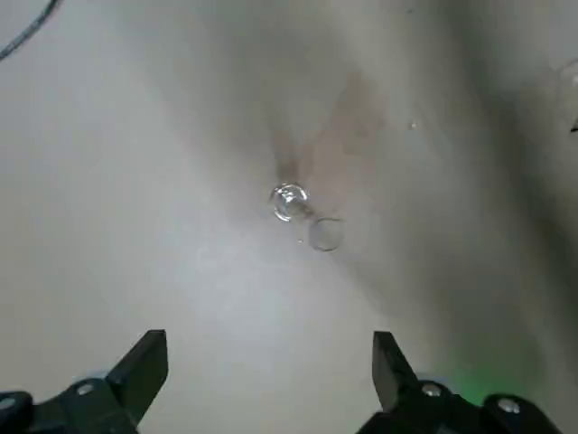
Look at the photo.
Looking down the gripper's axis, the fingertips are behind the cylinder at <289, 202> by 38.9 cm.
In the gripper's own frame, the cylinder at <289, 202>'s up/down displacement from the approach line is 3.2 cm up.
